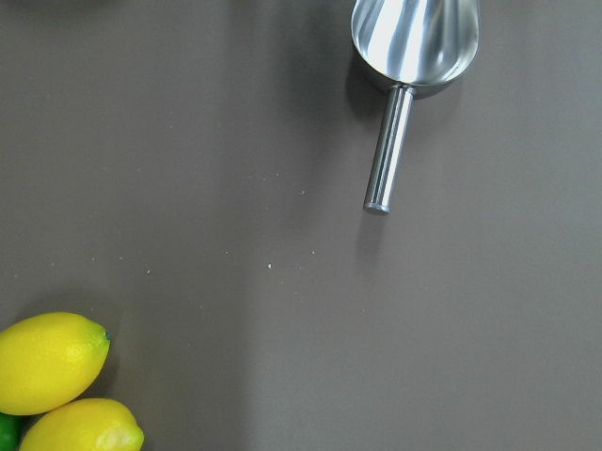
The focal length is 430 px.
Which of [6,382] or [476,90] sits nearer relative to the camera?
[6,382]

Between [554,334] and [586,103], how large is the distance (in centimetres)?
19.4

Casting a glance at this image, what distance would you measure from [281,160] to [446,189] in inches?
5.42

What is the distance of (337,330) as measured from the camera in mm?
351

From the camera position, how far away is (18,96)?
14.06 inches

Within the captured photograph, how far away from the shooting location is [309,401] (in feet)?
1.140

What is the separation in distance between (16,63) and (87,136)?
0.285 feet

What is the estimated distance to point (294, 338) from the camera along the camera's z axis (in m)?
0.350

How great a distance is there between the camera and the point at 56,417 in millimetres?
298

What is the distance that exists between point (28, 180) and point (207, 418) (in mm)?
241

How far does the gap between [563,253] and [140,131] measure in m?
0.361

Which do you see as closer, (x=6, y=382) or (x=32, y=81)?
(x=6, y=382)

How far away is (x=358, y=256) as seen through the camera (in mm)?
354

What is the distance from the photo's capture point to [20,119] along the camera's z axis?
0.356 meters

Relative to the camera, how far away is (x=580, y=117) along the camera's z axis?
362mm

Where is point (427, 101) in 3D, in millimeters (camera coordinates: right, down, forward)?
(104, -102, 362)

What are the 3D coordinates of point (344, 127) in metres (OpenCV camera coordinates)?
(0.035, -0.080, 0.360)

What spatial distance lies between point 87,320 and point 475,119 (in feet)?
1.133

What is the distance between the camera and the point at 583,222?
357 mm

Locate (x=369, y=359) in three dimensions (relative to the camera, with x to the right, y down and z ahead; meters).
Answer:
(0.054, 0.109, 0.350)
